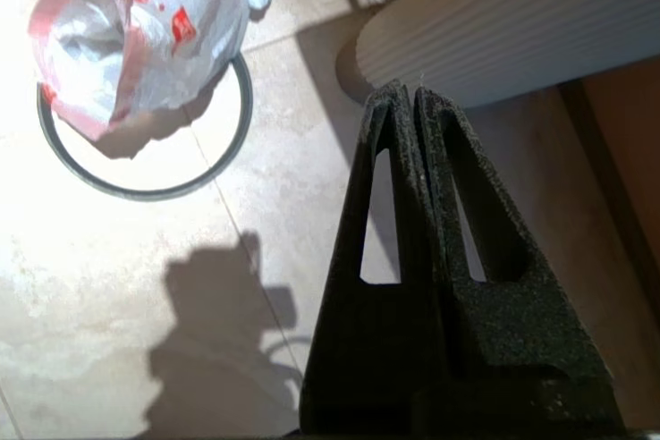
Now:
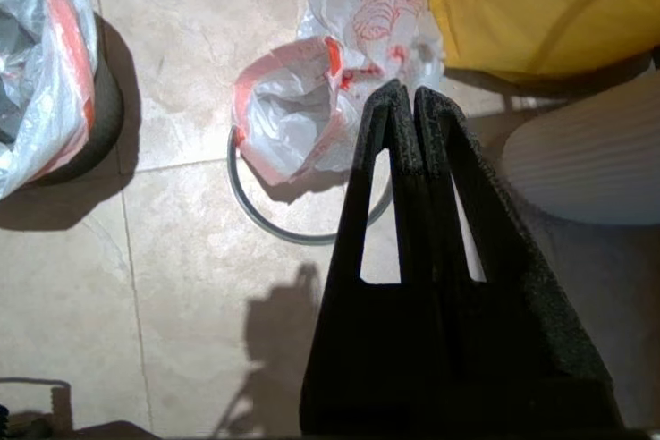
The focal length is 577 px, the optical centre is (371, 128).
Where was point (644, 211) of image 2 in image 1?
[507, 79]
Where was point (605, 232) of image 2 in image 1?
[475, 117]
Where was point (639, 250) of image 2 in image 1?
[510, 127]
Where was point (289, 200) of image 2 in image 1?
[130, 155]
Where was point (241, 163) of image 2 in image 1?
[60, 124]
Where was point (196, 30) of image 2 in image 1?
out of view
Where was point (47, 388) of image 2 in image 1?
out of view
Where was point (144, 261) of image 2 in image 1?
out of view
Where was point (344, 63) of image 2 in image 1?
out of view
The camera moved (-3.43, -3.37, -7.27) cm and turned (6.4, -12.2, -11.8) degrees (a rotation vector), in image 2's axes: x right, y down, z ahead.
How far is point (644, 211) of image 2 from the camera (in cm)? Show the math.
Match in image 1: (507, 79)
Lens distortion: small
Without the rotation = (507, 79) rotated by (-6.4, 12.2, 11.8) degrees = (646, 186)
Parallax in y = 186 − 211 = -25 px
Pixels from centre = 186 − 128 = 58 px
Depth = (focal length × move down − pixels from centre × move ahead) / parallax = (577 × (-3.37) − 58 × (-7.27)) / (-25) = (-1944.49 − (-421.66)) / (-25) = -1522.83 / (-25) = 60.9 cm
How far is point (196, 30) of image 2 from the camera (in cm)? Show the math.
Match in image 1: out of view, so can't triangulate
Estimated depth ≈ 84.8 cm
